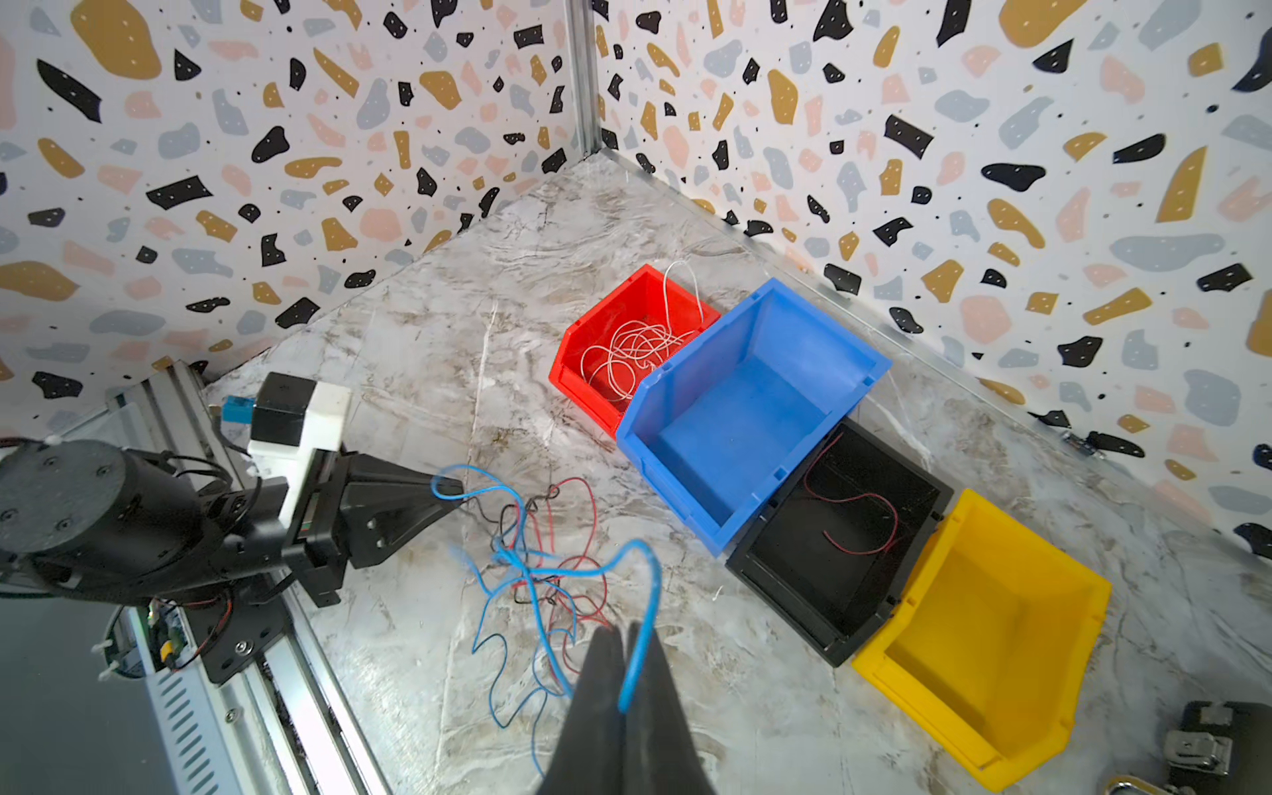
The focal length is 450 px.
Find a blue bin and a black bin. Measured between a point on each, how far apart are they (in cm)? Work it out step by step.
Blue bin: at (735, 409), depth ≈ 54.6 cm
Black bin: at (832, 591), depth ≈ 44.0 cm
Gap in the image plane ≈ 17.9 cm
Depth gap = 54.6 - 44.0 = 10.6 cm
Straight-line distance = √(gap in the image plane² + depth gap²) = √(17.9² + 10.6²) = 20.8 cm
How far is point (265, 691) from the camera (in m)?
0.408
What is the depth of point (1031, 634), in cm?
39.8
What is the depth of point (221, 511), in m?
0.289
